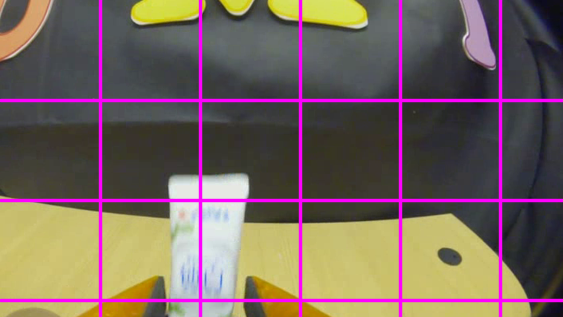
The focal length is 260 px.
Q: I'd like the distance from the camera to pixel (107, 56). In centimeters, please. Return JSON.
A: {"result_cm": 33.1}
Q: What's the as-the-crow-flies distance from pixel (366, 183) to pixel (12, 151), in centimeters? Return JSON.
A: {"result_cm": 71.7}
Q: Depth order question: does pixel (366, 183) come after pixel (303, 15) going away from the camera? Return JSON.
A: {"result": true}
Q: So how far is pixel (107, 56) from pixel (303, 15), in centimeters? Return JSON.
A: {"result_cm": 31.9}
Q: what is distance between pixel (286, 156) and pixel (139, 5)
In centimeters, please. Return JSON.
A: {"result_cm": 37.3}
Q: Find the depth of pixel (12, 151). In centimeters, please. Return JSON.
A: {"result_cm": 32.8}
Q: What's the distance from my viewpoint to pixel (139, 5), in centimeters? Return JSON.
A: {"result_cm": 31.8}
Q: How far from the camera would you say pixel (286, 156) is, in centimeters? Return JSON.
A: {"result_cm": 42.4}
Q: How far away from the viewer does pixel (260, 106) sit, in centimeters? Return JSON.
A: {"result_cm": 37.4}
